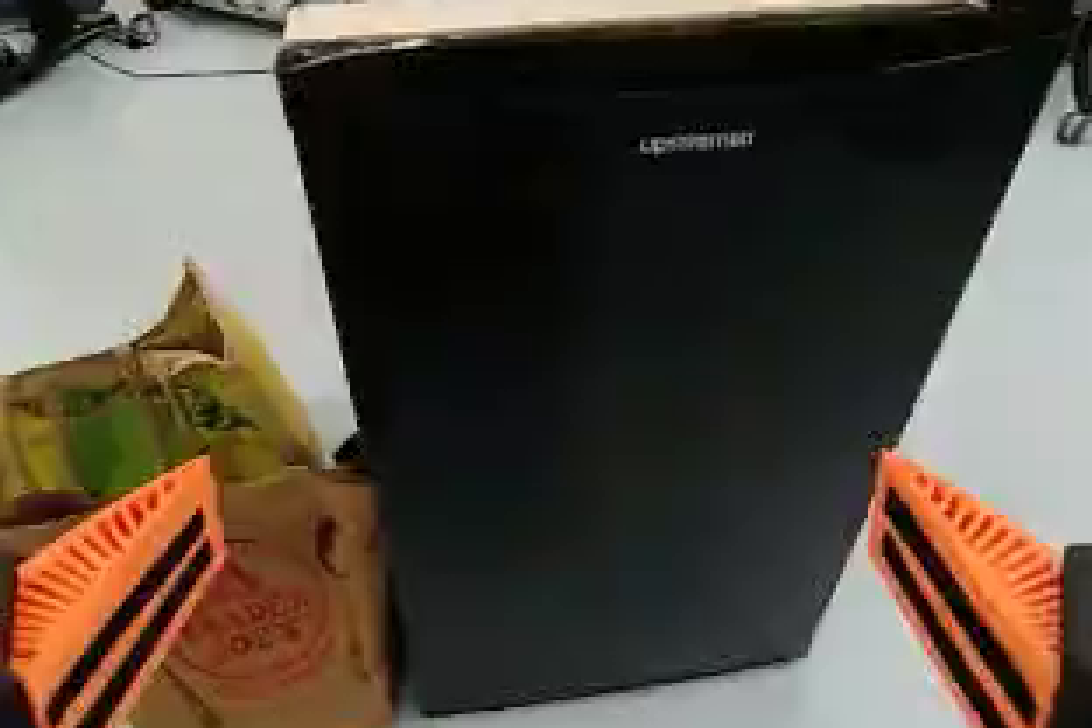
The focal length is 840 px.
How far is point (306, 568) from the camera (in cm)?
84.4
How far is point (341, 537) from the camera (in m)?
0.835
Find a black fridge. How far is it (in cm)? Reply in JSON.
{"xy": [663, 302], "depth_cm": 57.0}
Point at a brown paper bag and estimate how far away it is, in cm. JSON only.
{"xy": [278, 624], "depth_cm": 86.2}
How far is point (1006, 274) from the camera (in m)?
1.513
